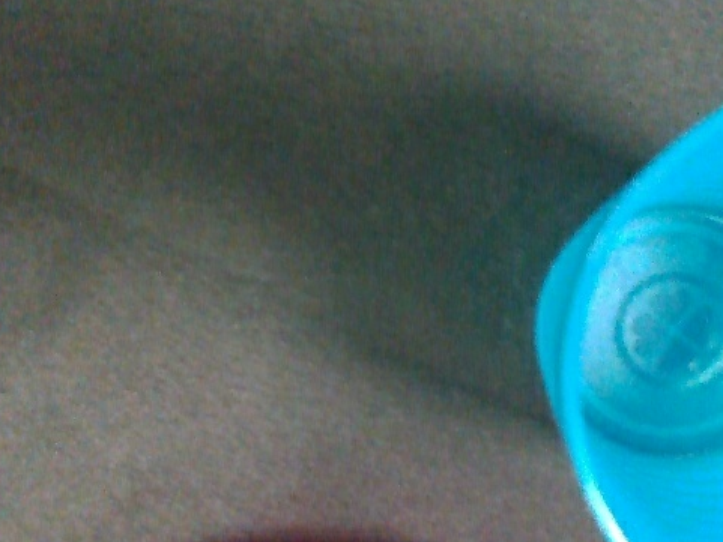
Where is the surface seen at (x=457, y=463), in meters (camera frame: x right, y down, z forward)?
(0.021, 0.041, 0.196)

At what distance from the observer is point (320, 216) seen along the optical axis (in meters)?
0.197

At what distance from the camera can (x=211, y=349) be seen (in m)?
0.198

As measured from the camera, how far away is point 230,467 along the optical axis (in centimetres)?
19.8

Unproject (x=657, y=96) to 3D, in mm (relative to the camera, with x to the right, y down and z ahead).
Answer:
(63, -37, 194)

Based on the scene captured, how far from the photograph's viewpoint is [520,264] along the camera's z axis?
196mm

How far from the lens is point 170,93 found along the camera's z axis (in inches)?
7.78

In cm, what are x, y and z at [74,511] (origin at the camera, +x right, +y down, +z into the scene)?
(-6.2, 5.2, 19.9)

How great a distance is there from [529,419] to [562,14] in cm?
8.7

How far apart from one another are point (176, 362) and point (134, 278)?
2.0 centimetres

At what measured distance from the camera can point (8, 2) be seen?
198 millimetres

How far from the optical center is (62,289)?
0.652 ft

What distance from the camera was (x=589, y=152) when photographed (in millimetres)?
195

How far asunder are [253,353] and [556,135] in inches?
3.16

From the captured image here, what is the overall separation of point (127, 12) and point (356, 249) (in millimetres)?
71

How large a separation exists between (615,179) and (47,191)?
12.2 centimetres

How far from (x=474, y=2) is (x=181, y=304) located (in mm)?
91

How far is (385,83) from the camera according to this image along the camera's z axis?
0.644 ft
